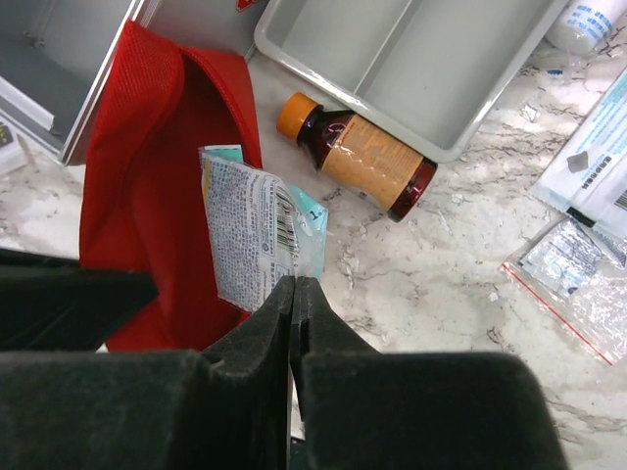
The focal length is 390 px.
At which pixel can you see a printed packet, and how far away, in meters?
[246, 230], 0.159 meters

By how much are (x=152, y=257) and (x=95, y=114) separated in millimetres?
69

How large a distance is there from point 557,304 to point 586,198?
0.240 ft

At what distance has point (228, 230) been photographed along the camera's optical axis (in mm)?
166

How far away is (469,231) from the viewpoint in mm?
262

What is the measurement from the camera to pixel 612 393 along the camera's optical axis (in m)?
0.26

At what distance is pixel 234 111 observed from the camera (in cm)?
16.1

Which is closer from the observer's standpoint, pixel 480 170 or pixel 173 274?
pixel 173 274

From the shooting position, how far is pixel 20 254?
143mm

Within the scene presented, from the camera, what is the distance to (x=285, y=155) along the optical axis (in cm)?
27.5

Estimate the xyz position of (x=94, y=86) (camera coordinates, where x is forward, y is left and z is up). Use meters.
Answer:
(0.164, 0.095, 0.065)

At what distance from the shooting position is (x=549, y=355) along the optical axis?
267 mm

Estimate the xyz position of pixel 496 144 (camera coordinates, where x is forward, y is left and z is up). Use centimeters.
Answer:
(24.9, -11.7, 6.0)

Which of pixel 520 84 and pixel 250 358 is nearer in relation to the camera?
pixel 250 358

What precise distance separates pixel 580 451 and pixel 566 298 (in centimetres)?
11.8

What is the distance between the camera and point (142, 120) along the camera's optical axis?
14.7 cm

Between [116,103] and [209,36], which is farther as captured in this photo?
[209,36]

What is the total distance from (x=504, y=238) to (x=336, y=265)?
0.12 metres
